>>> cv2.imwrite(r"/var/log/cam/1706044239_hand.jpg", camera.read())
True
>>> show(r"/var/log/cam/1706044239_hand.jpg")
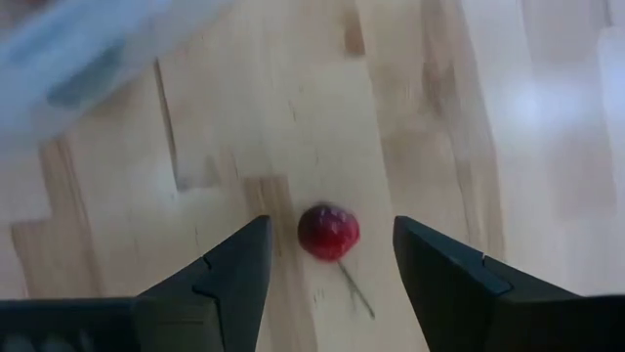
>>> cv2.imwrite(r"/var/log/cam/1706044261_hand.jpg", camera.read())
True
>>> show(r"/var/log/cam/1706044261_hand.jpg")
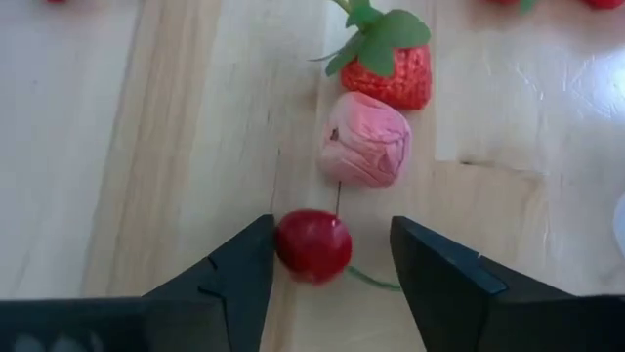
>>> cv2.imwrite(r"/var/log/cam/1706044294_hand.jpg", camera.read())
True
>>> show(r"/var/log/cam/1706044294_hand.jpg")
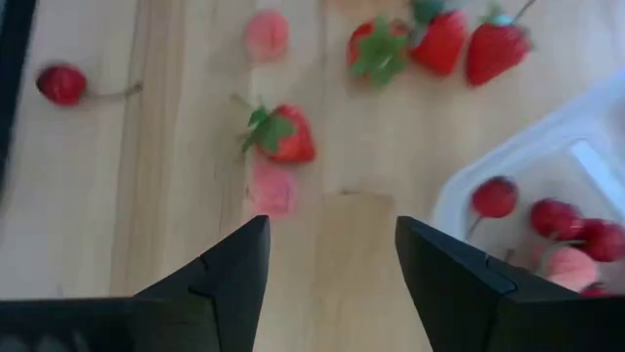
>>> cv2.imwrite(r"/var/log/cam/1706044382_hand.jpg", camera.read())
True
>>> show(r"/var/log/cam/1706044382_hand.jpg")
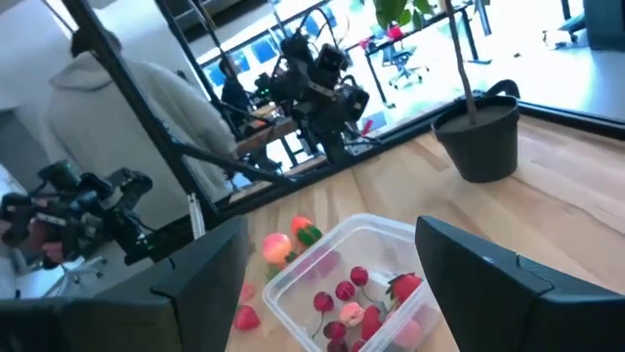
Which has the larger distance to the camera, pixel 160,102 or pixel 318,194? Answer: Pixel 160,102, I'd say.
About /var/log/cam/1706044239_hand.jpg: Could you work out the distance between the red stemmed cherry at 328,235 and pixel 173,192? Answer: roughly 6.4 cm
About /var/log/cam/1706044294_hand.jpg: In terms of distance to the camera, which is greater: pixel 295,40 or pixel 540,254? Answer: It's pixel 295,40.
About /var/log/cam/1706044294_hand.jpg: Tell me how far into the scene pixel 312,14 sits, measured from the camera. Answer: It's roughly 21.0 cm from the lens.
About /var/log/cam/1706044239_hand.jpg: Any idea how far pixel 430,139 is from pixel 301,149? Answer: Roughly 6.7 cm.
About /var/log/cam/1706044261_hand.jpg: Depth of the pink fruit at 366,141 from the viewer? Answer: I'd say 9.9 cm.
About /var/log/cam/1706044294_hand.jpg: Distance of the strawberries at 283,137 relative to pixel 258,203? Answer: Around 4.0 cm.
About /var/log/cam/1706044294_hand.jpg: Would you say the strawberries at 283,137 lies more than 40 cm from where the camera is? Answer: no
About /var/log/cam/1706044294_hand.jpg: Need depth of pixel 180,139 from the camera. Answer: The depth is 19.4 cm.
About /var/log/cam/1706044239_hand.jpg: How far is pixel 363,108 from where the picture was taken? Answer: The camera is 14.7 cm from pixel 363,108.
